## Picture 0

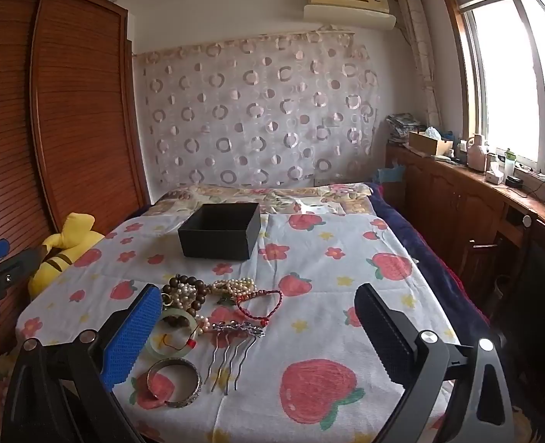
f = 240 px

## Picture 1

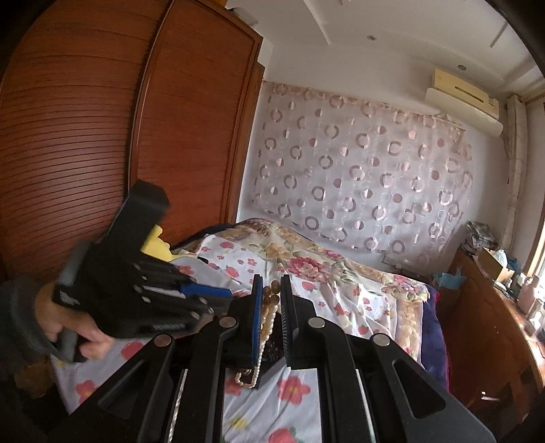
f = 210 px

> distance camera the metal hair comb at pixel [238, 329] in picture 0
roughly 26.0 centimetres
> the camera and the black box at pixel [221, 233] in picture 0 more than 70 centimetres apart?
no
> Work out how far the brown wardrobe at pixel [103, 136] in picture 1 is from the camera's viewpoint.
roughly 56.9 centimetres
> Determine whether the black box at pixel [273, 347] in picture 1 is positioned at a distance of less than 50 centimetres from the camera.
yes
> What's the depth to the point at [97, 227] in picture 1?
roughly 68.1 centimetres
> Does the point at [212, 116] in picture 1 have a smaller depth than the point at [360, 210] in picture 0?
yes
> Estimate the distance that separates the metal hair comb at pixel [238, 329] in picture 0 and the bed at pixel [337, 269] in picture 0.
roughly 18.5 centimetres
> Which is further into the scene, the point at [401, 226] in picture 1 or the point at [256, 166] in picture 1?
the point at [256, 166] in picture 1
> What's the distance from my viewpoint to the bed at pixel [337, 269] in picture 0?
roughly 36.6 centimetres
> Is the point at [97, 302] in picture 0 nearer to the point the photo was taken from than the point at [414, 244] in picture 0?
yes
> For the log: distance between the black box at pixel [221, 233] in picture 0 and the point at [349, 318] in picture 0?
roughly 23.5 centimetres
